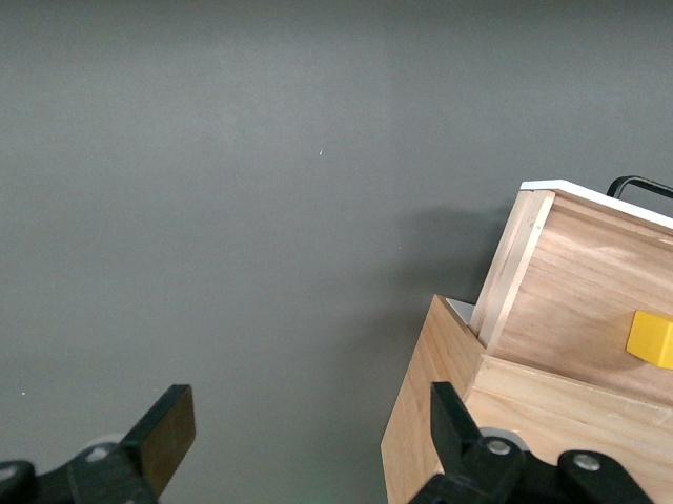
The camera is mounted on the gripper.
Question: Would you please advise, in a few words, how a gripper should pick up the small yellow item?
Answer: Pinch opposite sides gently.

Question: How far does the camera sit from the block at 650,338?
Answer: About 43.2 centimetres

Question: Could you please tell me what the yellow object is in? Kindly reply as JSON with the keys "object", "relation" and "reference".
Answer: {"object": "yellow block", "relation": "in", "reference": "wooden drawer"}

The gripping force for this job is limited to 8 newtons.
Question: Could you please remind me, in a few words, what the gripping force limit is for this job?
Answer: 8 newtons

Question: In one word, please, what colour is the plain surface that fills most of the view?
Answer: Grey

